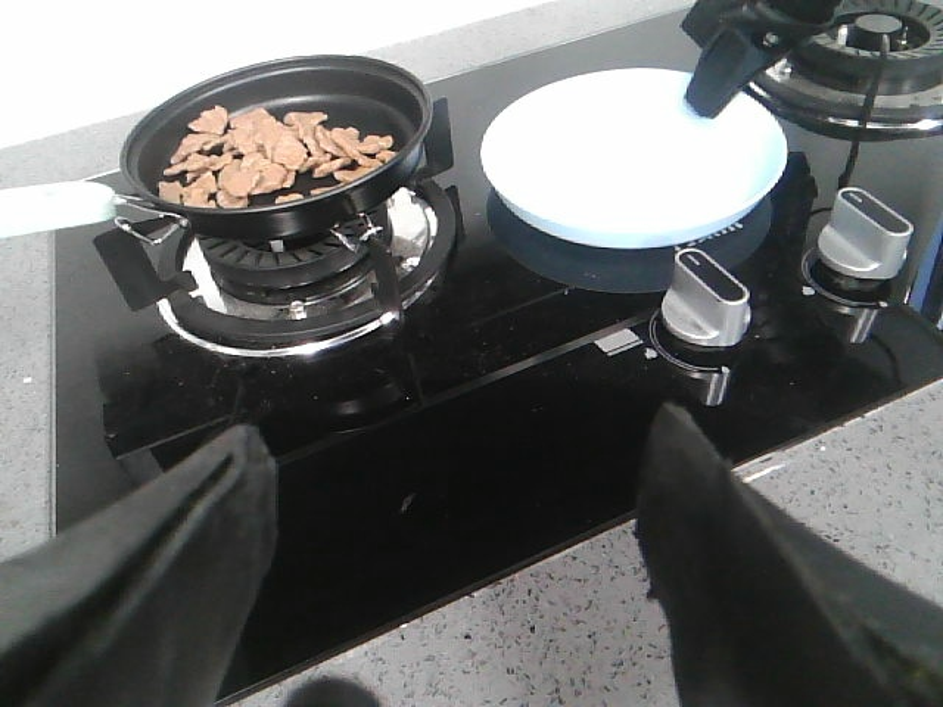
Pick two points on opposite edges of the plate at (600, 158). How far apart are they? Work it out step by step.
True size: about 18.0 cm
Edges: (482, 158), (786, 158)
Apparent size = 786 - 482 = 304 px
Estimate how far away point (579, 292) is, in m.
0.396
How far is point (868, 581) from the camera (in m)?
0.072
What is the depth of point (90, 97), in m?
0.595
